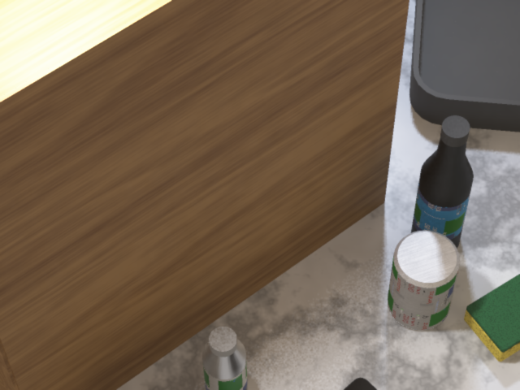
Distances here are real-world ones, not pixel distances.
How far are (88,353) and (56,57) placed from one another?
18.28 inches

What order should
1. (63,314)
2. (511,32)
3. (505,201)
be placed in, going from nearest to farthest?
(63,314) → (505,201) → (511,32)

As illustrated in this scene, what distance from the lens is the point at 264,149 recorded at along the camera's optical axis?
1407 millimetres

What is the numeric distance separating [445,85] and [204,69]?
0.64m

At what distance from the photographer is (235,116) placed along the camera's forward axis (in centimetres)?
132.3

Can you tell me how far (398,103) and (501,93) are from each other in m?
0.14

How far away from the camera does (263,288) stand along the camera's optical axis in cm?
164.5

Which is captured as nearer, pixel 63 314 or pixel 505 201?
pixel 63 314

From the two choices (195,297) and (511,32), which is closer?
(195,297)

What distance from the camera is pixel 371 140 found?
5.114ft

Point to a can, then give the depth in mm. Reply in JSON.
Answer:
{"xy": [422, 279], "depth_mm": 1523}

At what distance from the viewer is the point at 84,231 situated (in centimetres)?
128.9

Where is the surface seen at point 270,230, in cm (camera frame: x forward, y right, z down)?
(154.9, 1.1, 4.0)

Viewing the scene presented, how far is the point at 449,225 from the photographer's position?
1602 millimetres

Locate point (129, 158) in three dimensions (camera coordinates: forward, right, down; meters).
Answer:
(1.252, -0.118, -0.033)

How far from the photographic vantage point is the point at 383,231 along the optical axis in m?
1.69

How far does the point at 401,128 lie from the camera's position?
69.63 inches

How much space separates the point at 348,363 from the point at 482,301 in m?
0.17
